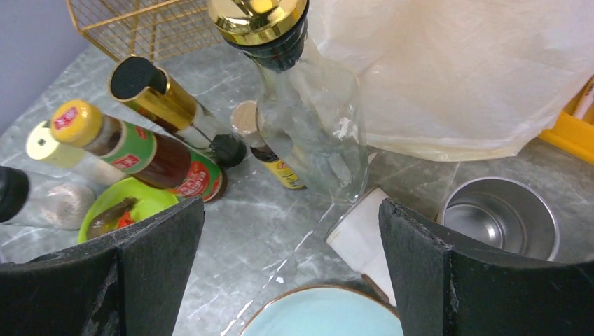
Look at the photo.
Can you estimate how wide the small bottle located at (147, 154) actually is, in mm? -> ~40 mm.
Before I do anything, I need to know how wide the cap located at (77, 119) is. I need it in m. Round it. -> ~0.03 m.
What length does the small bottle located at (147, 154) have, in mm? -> ~186 mm.
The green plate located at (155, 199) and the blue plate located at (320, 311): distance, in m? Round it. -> ~0.24 m.
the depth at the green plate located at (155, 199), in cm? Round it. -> ~39 cm.
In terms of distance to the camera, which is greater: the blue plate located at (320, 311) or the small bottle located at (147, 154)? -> The blue plate.
